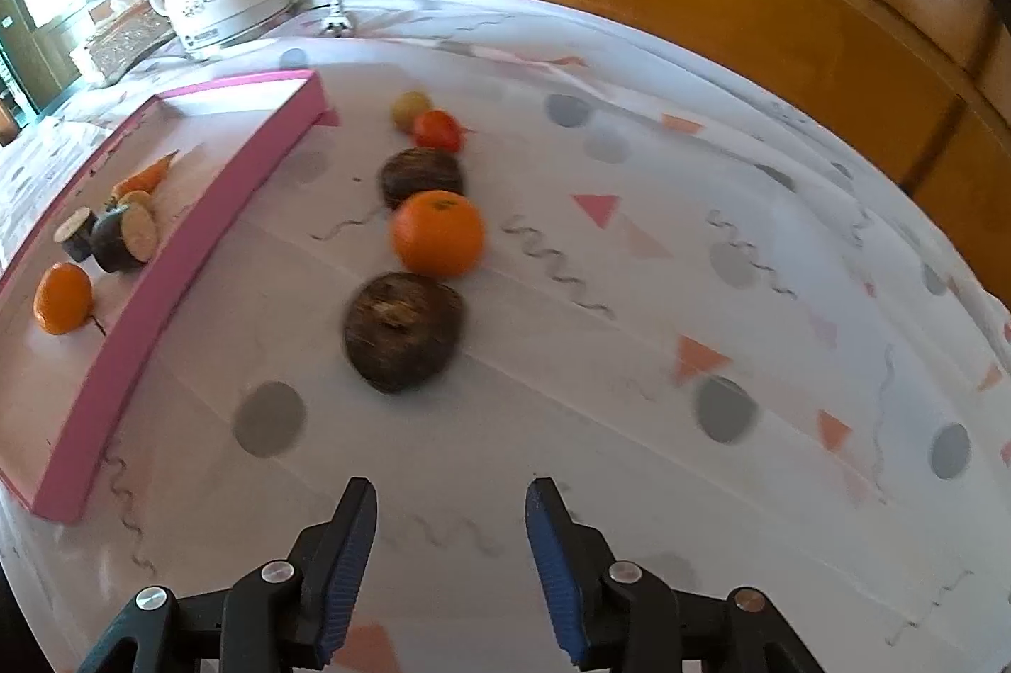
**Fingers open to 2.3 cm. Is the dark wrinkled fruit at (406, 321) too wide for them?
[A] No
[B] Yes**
[B] Yes

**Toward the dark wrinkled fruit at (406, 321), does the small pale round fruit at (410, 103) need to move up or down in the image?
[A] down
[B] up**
[A] down

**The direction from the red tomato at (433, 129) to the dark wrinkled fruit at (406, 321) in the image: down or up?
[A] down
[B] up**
[A] down

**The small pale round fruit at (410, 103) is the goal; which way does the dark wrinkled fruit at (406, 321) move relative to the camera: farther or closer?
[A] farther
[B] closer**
[A] farther

